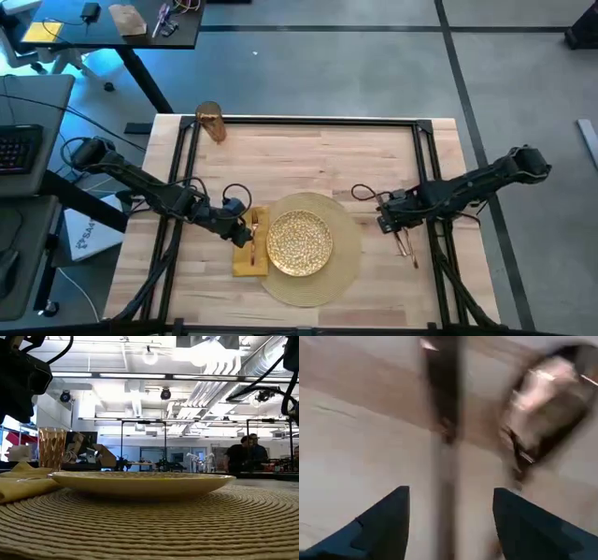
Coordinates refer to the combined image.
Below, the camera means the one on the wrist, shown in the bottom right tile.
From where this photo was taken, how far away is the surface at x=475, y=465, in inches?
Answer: 5.7 in.
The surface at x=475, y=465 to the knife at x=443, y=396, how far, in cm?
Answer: 4.1 cm.
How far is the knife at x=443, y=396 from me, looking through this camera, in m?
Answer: 0.130 m.
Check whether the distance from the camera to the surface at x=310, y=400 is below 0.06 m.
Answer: No.
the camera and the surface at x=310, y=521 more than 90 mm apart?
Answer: Yes.
